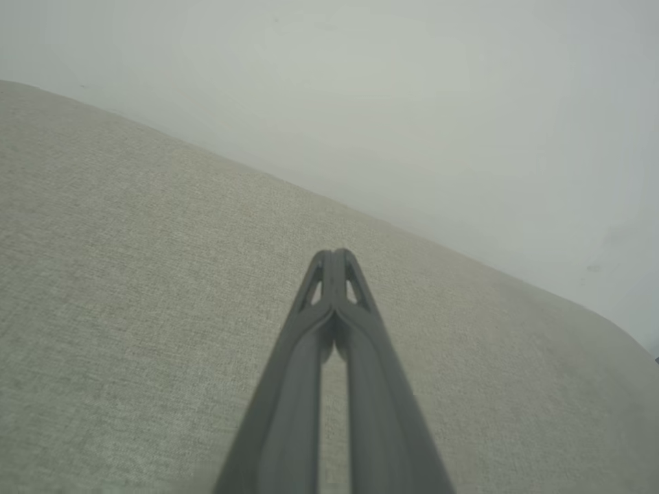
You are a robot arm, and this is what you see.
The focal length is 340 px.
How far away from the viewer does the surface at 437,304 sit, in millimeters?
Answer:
344 mm.
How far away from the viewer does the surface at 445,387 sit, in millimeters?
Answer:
262 mm.
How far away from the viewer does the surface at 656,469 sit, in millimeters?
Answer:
293 mm.
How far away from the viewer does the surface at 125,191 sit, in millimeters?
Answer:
285 mm.
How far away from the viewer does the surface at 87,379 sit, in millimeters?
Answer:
169 mm.
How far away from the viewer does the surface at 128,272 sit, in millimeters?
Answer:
223 mm.
